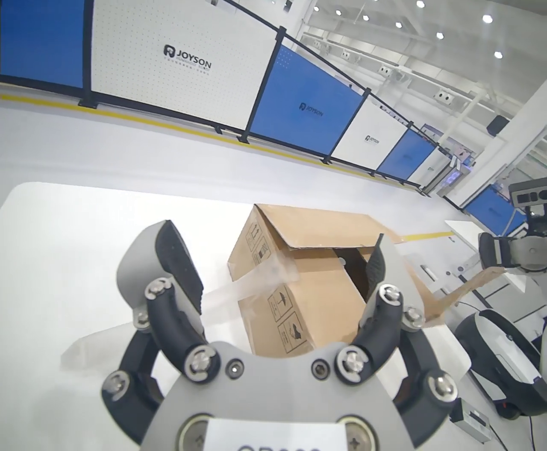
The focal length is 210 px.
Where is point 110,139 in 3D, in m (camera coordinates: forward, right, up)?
(1.510, -1.296, 0.669)

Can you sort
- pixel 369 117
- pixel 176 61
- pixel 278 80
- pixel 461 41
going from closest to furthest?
pixel 176 61, pixel 278 80, pixel 369 117, pixel 461 41

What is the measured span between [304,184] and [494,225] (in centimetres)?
477.8

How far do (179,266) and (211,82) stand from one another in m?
2.377

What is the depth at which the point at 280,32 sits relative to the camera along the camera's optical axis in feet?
5.911

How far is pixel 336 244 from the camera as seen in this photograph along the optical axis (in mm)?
314

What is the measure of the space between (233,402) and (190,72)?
241.9cm

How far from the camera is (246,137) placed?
239.3cm

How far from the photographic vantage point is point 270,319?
0.275 m

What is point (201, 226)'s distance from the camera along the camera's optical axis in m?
0.459

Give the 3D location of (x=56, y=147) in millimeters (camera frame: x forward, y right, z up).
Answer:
(1228, -1447, 511)

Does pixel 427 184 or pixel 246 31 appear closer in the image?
pixel 246 31

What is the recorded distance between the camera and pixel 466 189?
4.367 meters

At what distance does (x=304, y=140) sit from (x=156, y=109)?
1710 millimetres

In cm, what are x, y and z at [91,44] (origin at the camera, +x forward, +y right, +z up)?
(141.5, -145.5, 140.4)

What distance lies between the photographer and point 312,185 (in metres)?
2.399

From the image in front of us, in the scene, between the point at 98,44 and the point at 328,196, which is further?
the point at 328,196

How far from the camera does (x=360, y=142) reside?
2971mm

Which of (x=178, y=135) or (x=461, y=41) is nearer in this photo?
(x=178, y=135)

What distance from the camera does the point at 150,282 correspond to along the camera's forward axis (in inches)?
3.12

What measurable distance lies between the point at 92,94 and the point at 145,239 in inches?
98.30

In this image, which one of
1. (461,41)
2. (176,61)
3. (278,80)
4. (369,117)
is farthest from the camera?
(461,41)

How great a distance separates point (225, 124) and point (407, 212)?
9.493ft
